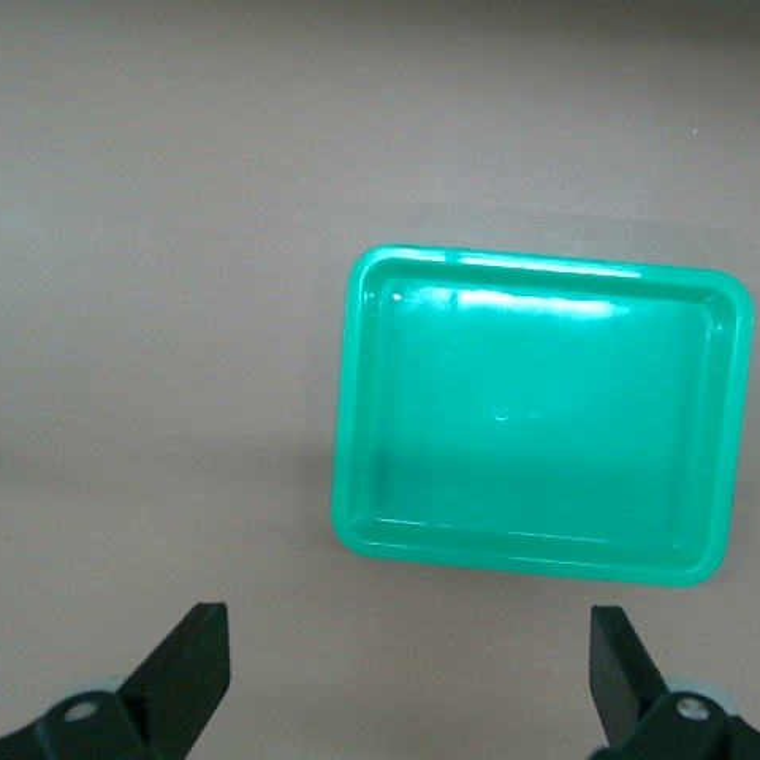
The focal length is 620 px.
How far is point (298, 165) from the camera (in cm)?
52.7
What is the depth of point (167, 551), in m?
0.558
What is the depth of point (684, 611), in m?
0.542
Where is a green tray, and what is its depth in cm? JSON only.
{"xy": [542, 407], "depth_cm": 53.4}
